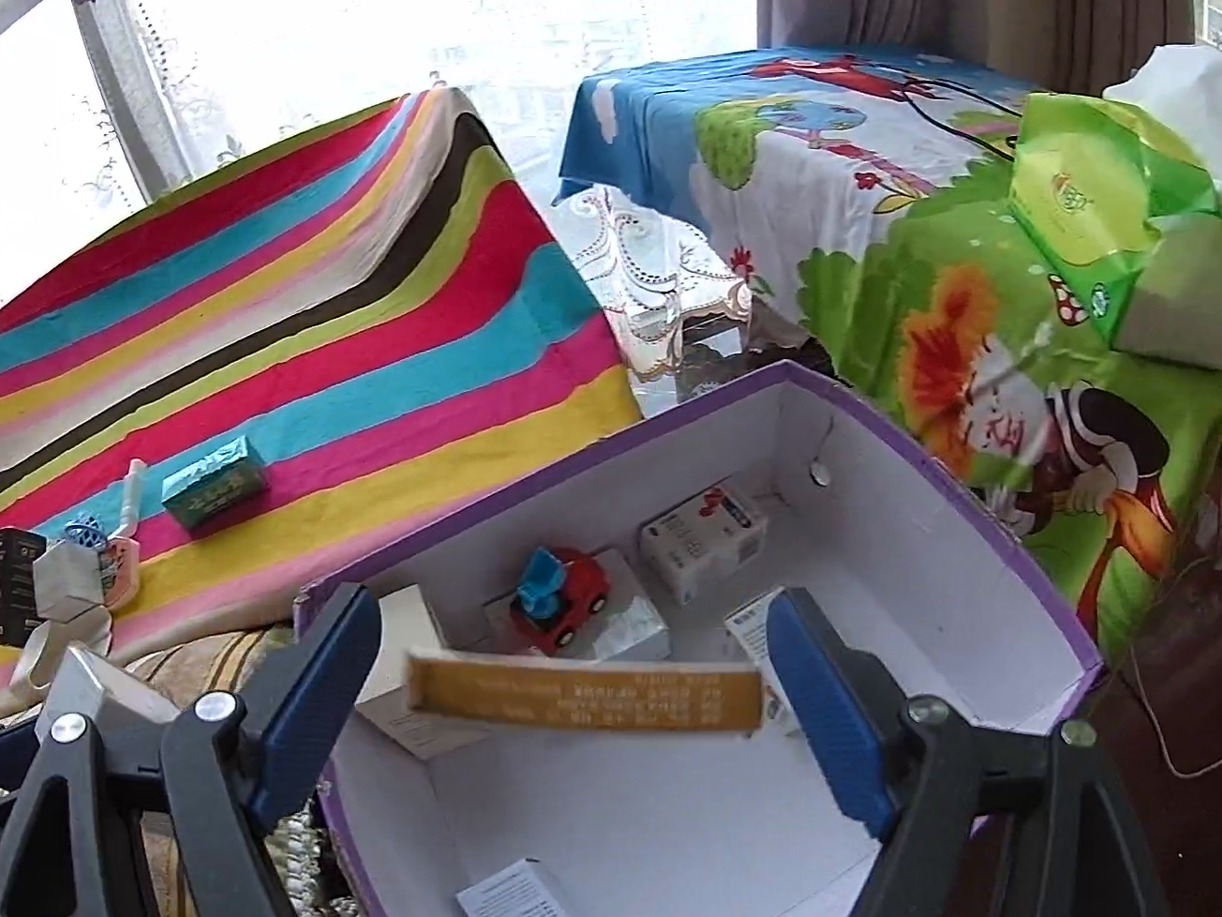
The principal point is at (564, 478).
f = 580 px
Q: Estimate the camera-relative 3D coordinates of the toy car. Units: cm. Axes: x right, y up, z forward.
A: (-0.6, -8.0, 29.1)
